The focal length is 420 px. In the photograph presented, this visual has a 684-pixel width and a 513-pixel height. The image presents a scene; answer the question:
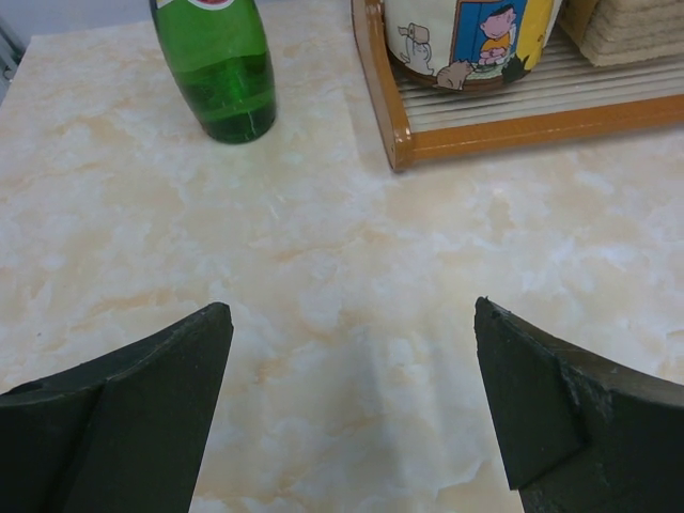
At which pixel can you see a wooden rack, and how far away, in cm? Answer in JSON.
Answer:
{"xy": [481, 133], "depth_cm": 27.4}

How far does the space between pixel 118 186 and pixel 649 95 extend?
15.88 inches

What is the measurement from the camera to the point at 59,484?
0.07 meters

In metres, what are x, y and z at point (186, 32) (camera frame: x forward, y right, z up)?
(0.241, -0.094, 0.131)

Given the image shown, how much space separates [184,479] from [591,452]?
0.10m

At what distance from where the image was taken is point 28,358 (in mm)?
240

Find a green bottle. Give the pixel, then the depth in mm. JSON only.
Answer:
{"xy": [219, 70], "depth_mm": 262}

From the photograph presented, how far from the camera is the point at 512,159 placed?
29.3cm

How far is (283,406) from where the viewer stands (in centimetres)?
21.7

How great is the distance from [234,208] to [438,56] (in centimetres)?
17.3

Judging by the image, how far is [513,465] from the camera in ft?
0.37

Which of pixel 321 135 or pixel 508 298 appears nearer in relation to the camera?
pixel 508 298

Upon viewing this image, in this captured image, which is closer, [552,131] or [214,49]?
[214,49]

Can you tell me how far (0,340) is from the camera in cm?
24.7

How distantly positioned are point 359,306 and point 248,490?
0.11m

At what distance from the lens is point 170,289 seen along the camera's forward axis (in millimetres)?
258

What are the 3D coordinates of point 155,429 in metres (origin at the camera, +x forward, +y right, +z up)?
(0.093, -0.043, -0.039)

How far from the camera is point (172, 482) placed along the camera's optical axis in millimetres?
102

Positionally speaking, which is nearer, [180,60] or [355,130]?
[180,60]
